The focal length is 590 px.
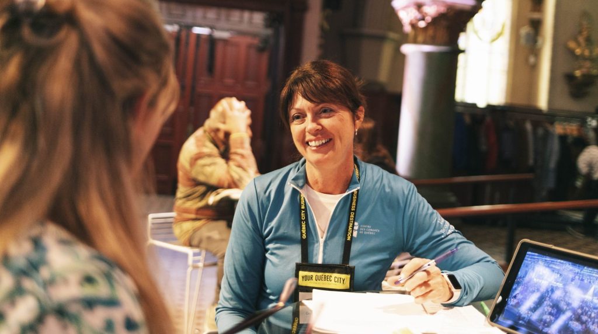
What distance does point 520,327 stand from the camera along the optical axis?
4.59ft

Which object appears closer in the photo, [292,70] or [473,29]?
[292,70]

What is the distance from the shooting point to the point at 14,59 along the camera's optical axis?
704 mm

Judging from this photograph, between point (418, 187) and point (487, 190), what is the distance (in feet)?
12.5

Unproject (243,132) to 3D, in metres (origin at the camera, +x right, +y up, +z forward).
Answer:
(-0.38, 0.24, 4.05)

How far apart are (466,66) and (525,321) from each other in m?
10.6

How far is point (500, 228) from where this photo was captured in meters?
9.41

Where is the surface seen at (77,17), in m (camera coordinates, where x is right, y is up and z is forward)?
(-0.26, 0.18, 0.71)

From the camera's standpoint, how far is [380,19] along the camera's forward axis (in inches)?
382

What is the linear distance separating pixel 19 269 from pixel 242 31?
10295 mm

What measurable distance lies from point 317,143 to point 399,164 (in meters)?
5.58

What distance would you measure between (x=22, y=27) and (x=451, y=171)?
9457 millimetres

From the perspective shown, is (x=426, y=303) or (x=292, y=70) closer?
(x=426, y=303)

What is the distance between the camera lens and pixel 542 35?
11.2 metres

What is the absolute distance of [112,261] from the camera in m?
0.72

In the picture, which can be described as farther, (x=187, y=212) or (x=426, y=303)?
(x=187, y=212)

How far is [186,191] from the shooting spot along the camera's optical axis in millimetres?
3898

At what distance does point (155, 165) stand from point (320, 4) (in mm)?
4442

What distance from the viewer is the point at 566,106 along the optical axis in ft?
36.6

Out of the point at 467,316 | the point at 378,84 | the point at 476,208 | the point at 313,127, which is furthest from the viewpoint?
the point at 378,84

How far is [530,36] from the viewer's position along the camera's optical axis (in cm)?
1106

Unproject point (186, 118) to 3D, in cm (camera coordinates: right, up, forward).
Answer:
(-199, 86, 1047)

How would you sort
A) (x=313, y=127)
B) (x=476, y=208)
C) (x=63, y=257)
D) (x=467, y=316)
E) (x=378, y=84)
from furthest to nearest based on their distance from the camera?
1. (x=378, y=84)
2. (x=476, y=208)
3. (x=313, y=127)
4. (x=467, y=316)
5. (x=63, y=257)
